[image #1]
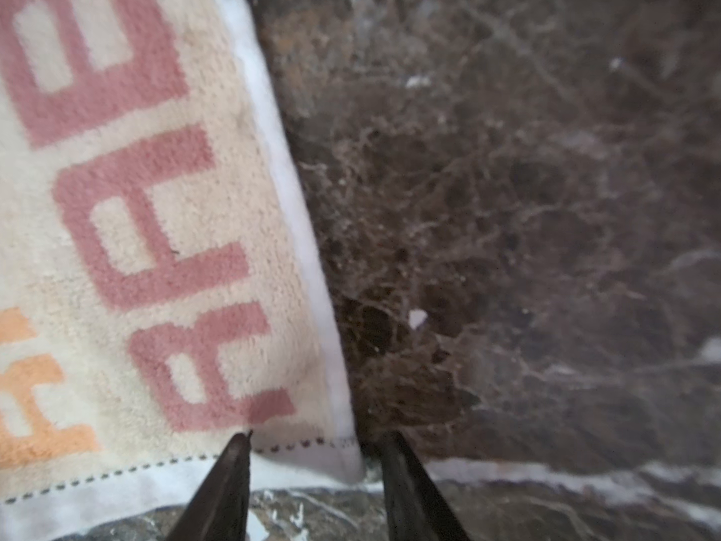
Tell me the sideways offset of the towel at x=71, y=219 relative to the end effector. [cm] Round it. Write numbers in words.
left: six centimetres
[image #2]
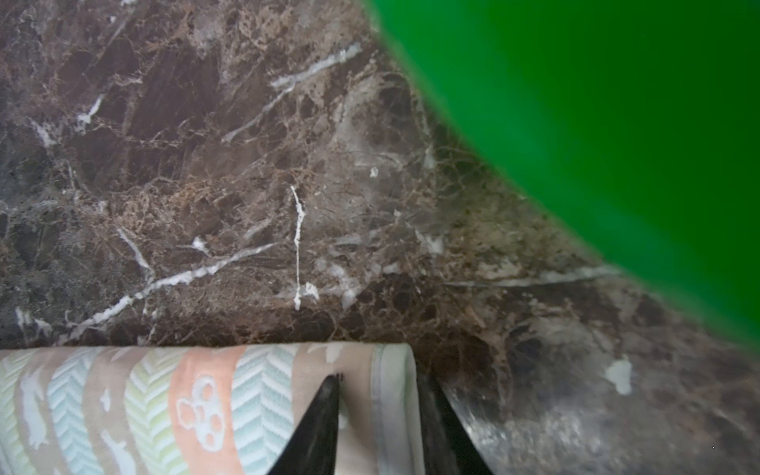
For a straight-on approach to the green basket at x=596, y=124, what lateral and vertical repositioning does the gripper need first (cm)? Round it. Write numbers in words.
right: eight centimetres, up: eight centimetres
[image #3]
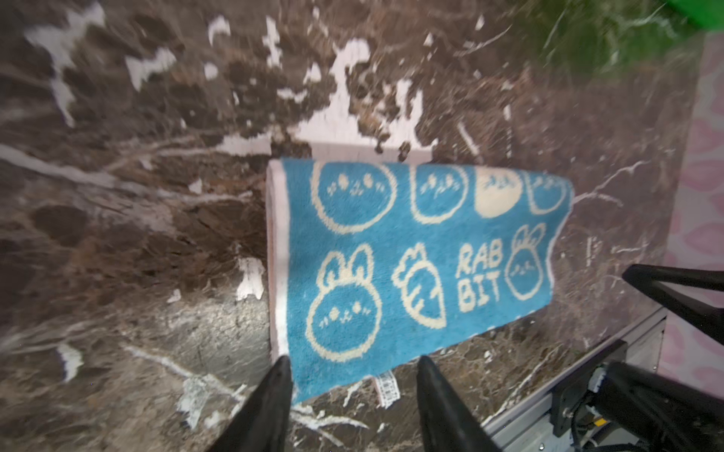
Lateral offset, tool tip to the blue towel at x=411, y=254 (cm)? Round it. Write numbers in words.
right: four centimetres
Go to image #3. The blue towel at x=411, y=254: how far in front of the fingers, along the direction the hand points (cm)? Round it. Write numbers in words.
eight centimetres
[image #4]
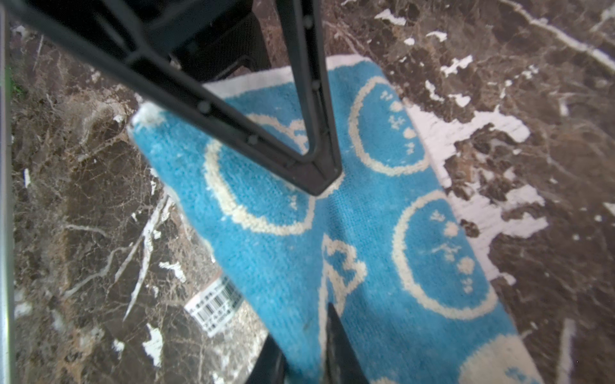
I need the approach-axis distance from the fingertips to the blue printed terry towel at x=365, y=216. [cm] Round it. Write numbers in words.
three centimetres
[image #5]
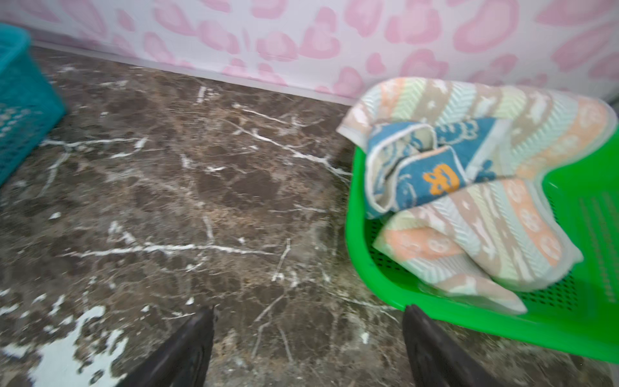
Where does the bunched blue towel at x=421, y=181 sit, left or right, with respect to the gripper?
right
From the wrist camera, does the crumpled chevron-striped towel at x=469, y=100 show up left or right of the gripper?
right
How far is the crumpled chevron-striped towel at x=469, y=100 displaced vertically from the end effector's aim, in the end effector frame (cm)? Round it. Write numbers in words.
up: six centimetres
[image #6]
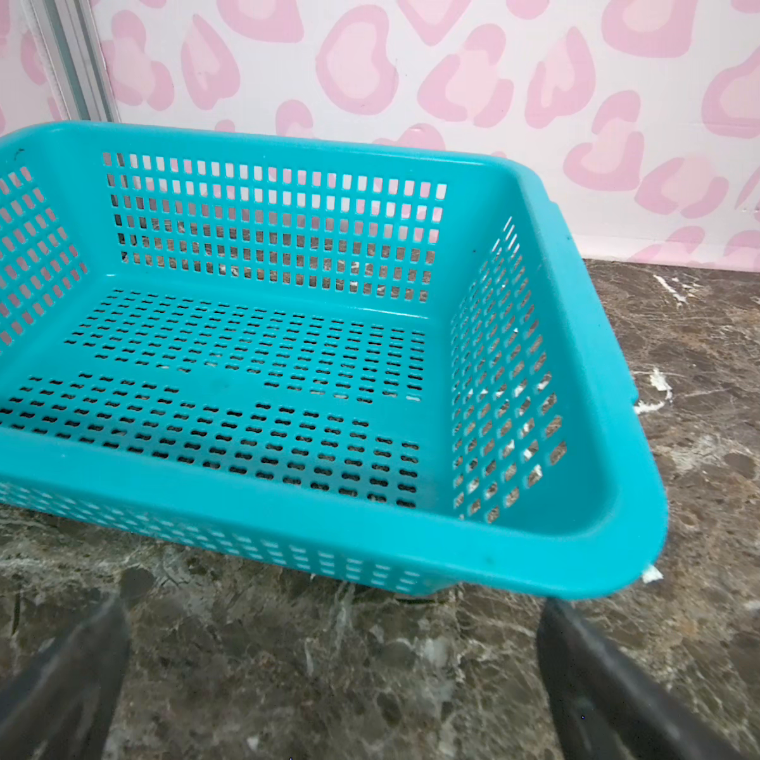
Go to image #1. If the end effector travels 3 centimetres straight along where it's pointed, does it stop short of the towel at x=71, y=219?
no
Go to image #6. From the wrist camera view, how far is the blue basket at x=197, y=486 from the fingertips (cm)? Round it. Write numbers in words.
four centimetres
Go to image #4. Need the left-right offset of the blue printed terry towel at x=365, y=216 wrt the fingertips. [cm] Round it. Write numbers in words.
right: three centimetres
